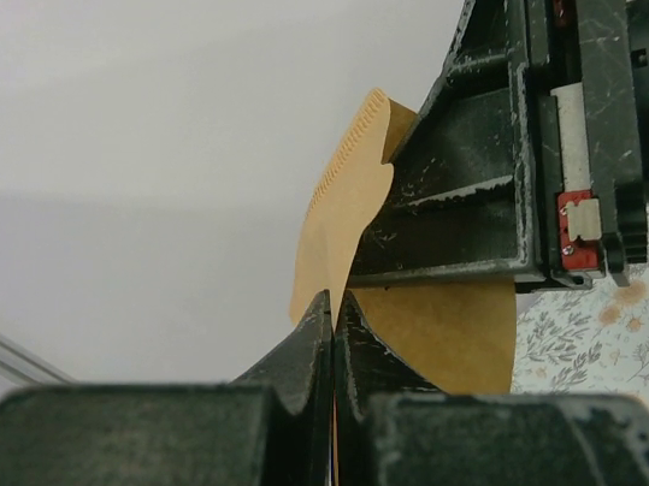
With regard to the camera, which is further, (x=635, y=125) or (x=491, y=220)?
(x=491, y=220)

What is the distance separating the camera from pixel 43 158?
0.591 meters

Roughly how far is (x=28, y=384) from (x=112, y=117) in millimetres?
388

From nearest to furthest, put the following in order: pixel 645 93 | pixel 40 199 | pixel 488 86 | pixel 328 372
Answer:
pixel 328 372
pixel 645 93
pixel 488 86
pixel 40 199

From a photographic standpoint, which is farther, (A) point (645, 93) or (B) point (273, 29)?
(B) point (273, 29)

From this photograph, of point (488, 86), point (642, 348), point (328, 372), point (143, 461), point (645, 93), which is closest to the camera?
point (143, 461)

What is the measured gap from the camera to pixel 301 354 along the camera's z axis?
3.66 inches

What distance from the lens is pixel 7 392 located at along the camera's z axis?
2.037 feet

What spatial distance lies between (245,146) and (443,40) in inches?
11.49

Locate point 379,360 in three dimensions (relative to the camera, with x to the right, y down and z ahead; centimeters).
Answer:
(1.1, 2.2, 9.0)

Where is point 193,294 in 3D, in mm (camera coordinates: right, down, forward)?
(-185, 72, 674)

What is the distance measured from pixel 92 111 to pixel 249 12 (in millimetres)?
226

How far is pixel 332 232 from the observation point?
152 millimetres

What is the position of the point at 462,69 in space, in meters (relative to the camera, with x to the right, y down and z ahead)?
(0.039, -0.049, 0.131)

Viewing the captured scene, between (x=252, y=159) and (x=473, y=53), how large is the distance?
1.690ft

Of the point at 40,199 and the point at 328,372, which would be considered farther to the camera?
the point at 40,199

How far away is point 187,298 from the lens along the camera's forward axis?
676 mm

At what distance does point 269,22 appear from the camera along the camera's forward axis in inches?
22.48

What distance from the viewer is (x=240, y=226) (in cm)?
65.2

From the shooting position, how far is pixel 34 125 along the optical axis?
577 millimetres

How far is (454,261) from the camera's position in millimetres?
133

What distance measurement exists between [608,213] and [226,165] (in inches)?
22.12

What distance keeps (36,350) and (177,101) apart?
1.327 ft
